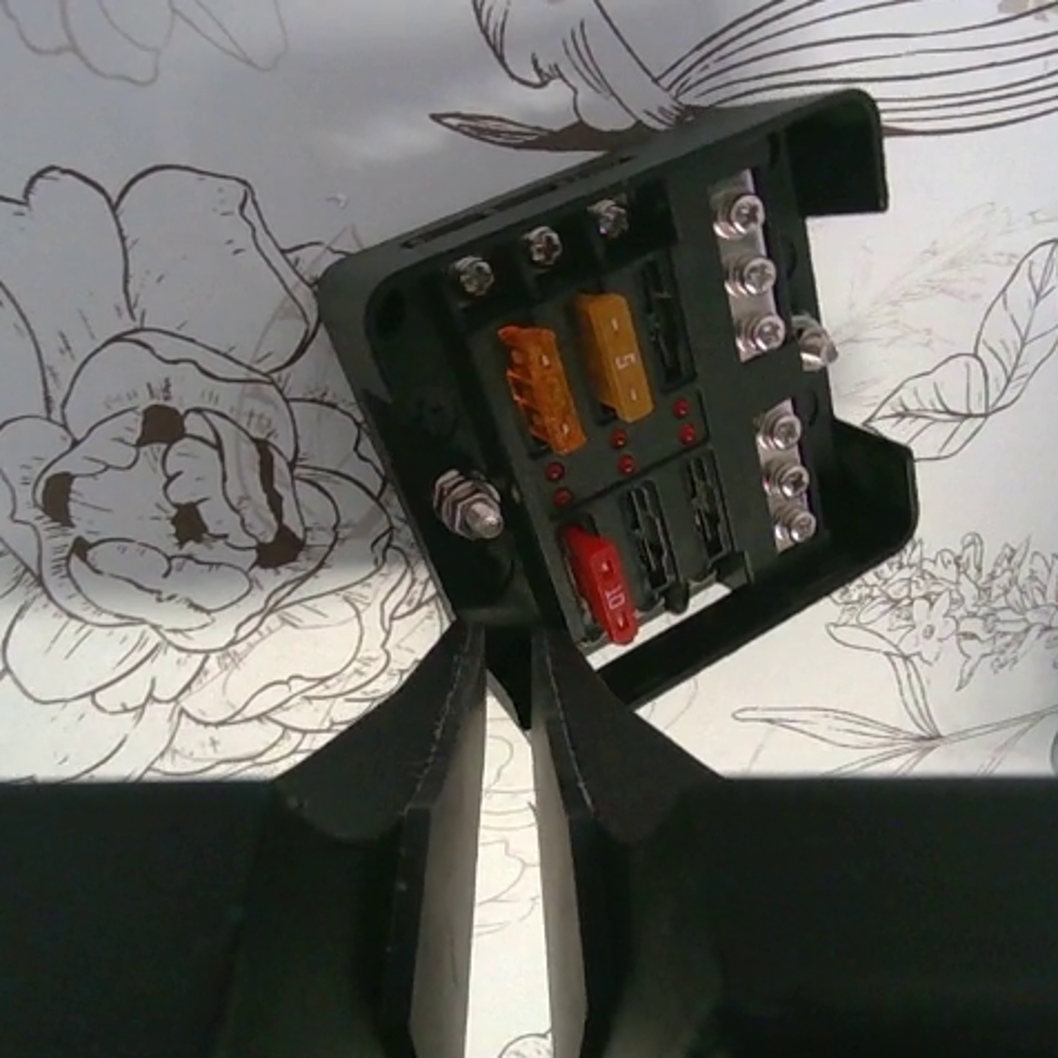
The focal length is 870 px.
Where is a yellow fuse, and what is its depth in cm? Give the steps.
Pixel: (605, 316)
Edges: (598, 294), (629, 421)
Apparent size = sqrt((629 - 598)^2 + (421 - 294)^2) = 131 px
True size ≈ 2.0 cm
Depth = focal length * true size / apparent size = 870 * 2.0 / 131 = 13.3 cm
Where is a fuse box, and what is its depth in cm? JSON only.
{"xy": [585, 361], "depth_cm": 13.8}
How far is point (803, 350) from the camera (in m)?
0.153
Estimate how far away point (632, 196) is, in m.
0.137
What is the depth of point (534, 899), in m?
0.208
